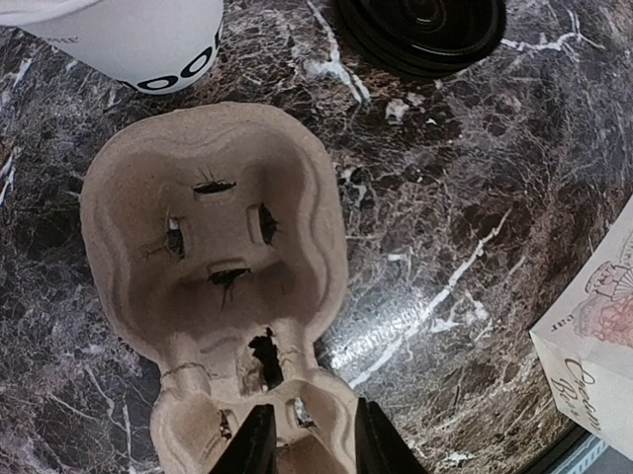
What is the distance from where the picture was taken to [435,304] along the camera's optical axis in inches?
7.52

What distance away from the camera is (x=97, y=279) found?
0.121m

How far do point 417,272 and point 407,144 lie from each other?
0.072 m

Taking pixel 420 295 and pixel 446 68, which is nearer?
pixel 446 68

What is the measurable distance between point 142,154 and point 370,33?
112 mm

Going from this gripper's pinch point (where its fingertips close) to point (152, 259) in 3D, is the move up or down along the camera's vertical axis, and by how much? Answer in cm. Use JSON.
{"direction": "up", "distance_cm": 4.5}

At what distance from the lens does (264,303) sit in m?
0.153

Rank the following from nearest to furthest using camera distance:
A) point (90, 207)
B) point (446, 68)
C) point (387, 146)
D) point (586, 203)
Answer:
point (90, 207)
point (446, 68)
point (387, 146)
point (586, 203)

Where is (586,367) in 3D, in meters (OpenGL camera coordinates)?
(0.172, -0.080, -0.150)

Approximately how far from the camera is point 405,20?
14.5 cm

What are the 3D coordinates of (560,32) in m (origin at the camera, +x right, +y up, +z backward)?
(0.208, 0.170, -0.189)

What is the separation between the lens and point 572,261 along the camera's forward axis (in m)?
0.207

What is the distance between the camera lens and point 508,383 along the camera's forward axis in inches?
8.19

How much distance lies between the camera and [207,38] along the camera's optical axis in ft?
0.403

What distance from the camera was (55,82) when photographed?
14.7 centimetres

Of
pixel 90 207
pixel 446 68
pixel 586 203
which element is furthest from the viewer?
pixel 586 203

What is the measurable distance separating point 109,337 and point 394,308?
0.166 metres

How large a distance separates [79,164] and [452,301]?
0.232 meters

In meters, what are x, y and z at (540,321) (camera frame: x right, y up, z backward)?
(0.170, -0.061, -0.204)

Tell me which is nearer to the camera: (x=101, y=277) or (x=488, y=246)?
(x=101, y=277)

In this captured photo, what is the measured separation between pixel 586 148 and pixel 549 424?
9.58 inches

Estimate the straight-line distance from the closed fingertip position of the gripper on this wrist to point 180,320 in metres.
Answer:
0.084

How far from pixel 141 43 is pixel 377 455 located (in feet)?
0.453

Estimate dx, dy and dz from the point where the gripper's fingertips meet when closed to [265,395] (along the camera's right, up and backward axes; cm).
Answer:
(-2.3, -2.0, -5.5)

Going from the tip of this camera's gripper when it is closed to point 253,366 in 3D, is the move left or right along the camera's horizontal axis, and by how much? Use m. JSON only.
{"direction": "left", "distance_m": 0.027}

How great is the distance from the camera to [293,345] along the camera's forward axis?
14.2cm

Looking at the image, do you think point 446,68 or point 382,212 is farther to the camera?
point 382,212
